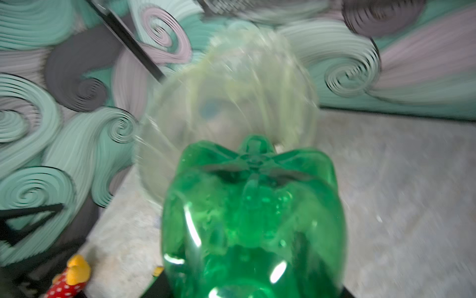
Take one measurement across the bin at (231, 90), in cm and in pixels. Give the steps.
Physical span ≈ 26.6 cm
Edges: (135, 141), (307, 71)
Span in the image = √((307 - 135)² + (141 - 71)²) = 186 px
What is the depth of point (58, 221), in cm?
55.0
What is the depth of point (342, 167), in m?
0.418
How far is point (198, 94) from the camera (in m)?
0.320
